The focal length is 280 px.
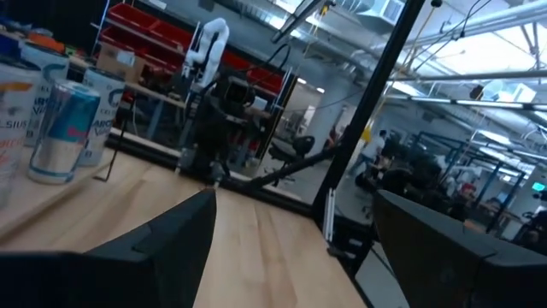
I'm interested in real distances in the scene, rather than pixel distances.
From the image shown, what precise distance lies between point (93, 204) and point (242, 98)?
0.34m

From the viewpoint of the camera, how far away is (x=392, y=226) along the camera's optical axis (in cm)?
9.4

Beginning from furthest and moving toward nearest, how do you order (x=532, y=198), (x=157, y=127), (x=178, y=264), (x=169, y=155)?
(x=532, y=198)
(x=157, y=127)
(x=169, y=155)
(x=178, y=264)

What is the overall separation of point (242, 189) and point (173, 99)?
8.203 feet

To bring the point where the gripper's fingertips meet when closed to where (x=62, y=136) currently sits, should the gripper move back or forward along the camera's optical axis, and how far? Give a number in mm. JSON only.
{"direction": "forward", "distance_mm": 241}

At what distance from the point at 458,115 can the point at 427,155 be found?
1.12 m

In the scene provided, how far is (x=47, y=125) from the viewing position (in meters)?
0.35

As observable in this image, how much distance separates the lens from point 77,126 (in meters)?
0.36

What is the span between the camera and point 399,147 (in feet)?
13.92

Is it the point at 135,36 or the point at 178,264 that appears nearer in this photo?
the point at 178,264

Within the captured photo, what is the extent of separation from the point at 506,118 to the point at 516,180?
1.14 m

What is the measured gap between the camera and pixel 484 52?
3.88m

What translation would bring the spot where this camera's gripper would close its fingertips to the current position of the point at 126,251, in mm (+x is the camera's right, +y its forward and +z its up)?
(-42, -51, -1)

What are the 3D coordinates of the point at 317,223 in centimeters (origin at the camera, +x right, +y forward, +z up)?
(12.3, 80.7, -19.6)

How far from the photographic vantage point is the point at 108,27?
3.22 meters

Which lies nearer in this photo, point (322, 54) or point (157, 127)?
point (157, 127)

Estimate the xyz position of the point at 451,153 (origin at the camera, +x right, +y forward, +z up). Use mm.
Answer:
(2682, 4175, 44)

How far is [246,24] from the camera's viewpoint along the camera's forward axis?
4480 millimetres

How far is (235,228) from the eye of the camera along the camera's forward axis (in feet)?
1.88

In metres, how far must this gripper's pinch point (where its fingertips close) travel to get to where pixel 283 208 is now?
0.71

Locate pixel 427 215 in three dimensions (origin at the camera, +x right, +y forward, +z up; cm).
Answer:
(4.6, 8.3, -1.8)

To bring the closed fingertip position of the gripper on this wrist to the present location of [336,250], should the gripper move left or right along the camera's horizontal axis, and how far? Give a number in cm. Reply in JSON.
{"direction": "right", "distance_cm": 13.7}

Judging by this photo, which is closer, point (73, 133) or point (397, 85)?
point (73, 133)

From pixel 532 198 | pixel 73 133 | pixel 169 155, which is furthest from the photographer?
pixel 532 198

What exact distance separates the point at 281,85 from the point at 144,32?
5.967ft

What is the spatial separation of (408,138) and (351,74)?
4.686 ft

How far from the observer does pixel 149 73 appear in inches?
116.12
